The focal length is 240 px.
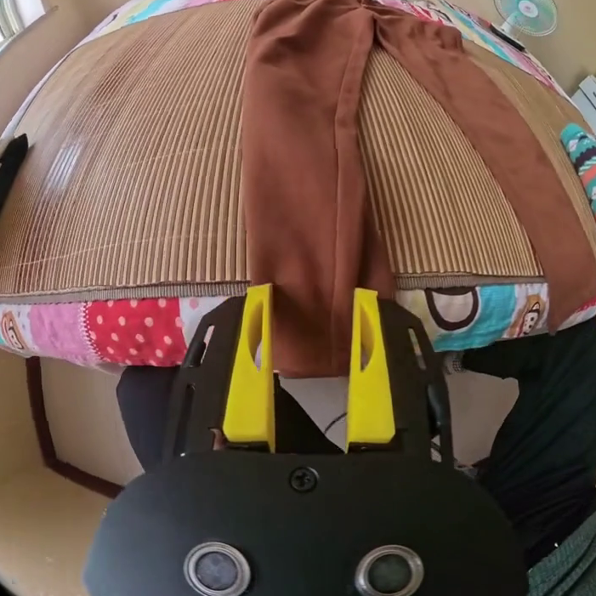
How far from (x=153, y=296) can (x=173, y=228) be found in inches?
3.00

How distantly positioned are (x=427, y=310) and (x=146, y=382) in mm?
345

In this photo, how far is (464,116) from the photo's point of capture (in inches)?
12.14

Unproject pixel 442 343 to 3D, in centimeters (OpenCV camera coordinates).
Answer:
(17.8, 5.8, 25.9)

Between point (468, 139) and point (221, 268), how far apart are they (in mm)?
454

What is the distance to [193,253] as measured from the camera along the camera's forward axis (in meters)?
0.233

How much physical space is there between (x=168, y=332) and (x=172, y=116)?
31.9 centimetres

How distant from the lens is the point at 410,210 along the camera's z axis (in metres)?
0.254

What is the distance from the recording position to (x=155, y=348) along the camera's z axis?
9.37 inches

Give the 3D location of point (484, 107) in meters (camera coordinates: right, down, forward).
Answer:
(0.409, -0.429, 0.325)

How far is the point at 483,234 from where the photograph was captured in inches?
10.09

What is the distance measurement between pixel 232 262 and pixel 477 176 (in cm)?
38.1

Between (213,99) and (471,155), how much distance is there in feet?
1.402

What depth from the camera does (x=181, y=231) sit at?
241 mm

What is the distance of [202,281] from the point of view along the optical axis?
22.5 centimetres

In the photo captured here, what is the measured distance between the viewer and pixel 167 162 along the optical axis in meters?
0.257

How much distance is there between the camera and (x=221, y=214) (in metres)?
0.243

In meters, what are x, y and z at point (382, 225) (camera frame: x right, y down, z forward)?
(0.093, -0.081, 0.249)
